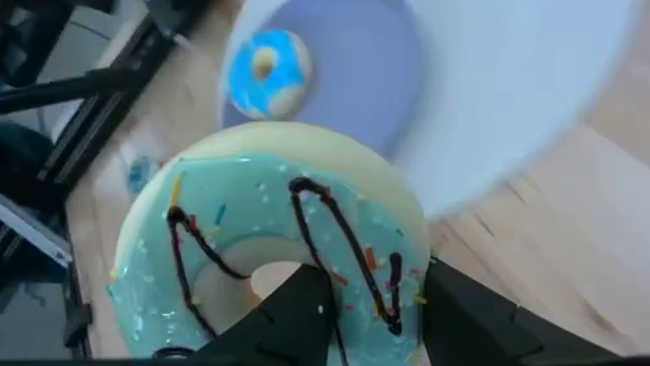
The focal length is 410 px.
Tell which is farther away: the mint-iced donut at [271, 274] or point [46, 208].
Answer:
Comparing how far the mint-iced donut at [271, 274] and point [46, 208] are from the camera, the farther is point [46, 208].
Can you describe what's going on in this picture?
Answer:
A black gripper is at a toy-like donut with pale green icing, sprinkles and dark zigzag lines. Behind it, a smaller donut with blue icing sits on a round purplish plate, next to a larger pale round surface. A light wooden surface and some dark equipment fill the rest of the view.
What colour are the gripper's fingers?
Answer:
The gripper's fingers are black.
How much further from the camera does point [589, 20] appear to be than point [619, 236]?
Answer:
From the camera, point [589, 20] is more distant than point [619, 236] by 38 millimeters.
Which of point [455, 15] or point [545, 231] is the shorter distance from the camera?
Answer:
Between point [455, 15] and point [545, 231], the lens is nearest to point [545, 231].
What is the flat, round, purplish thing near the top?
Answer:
It looks like a plate.
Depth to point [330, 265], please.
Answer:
The estimated depth of point [330, 265] from the camera is 90 millimeters.
